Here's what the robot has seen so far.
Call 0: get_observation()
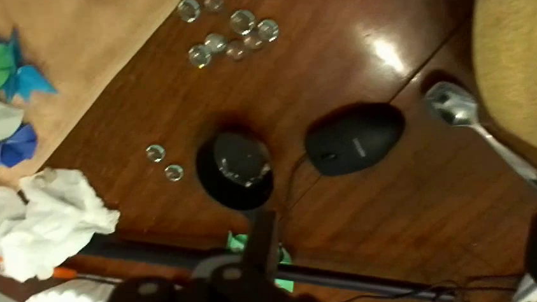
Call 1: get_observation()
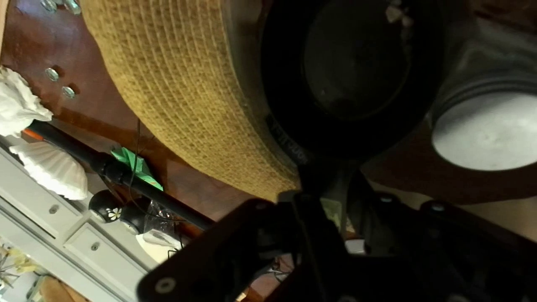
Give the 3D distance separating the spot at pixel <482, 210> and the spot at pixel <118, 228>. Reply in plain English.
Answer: Straight line: 66.6 inches.
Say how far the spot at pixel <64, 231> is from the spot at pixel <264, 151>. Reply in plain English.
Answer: ~62.3 inches
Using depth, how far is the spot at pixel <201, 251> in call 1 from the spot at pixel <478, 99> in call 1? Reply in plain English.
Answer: ~4.3 inches
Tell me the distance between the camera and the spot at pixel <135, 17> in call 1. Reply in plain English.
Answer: I'd say 5.1 inches.
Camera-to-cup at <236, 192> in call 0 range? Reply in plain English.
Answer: That's 20.6 inches.
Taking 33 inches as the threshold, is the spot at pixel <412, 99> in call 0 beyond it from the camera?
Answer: Nope
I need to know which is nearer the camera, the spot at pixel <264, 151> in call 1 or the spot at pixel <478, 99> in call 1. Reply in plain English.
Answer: The spot at pixel <478, 99> in call 1.
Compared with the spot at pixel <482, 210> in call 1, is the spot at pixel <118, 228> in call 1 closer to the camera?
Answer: Nope
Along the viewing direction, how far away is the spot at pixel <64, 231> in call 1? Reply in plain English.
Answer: Close to 55.1 inches.
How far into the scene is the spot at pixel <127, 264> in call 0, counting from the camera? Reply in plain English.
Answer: Looks like 24.2 inches.
